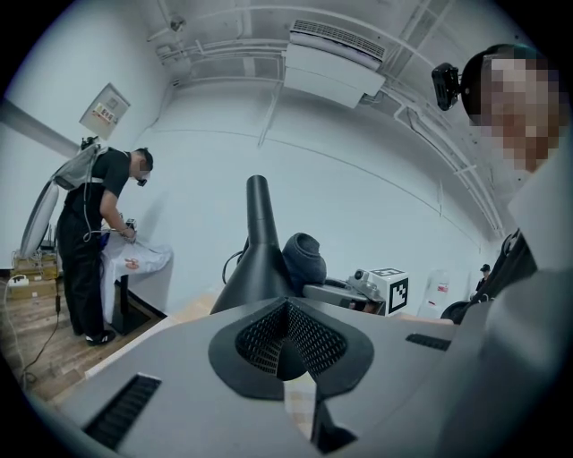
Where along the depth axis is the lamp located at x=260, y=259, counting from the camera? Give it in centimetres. About 15.4 cm from the camera.
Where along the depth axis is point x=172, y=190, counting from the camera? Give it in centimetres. About 114.0 cm from the camera.
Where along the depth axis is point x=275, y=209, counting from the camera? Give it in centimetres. About 117.9 cm from the camera.
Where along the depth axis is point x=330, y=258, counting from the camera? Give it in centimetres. About 116.6 cm from the camera.
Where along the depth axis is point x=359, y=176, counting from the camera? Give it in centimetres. About 127.6 cm from the camera.
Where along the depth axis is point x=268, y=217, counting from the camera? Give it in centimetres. About 21.2 cm from the camera.
